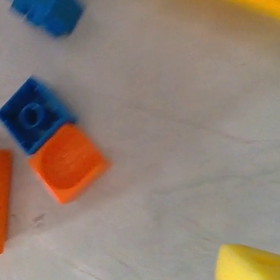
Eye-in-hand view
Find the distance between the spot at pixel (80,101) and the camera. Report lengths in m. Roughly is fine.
The spot at pixel (80,101) sits about 0.19 m away.

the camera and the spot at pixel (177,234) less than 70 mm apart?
No.

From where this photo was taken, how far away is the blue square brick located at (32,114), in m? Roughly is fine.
Roughly 0.18 m.

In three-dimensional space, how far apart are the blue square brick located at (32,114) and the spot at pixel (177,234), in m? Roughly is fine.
Somewhere around 0.10 m.

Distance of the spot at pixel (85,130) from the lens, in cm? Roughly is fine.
Depth: 19 cm.

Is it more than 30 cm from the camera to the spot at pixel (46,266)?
No.

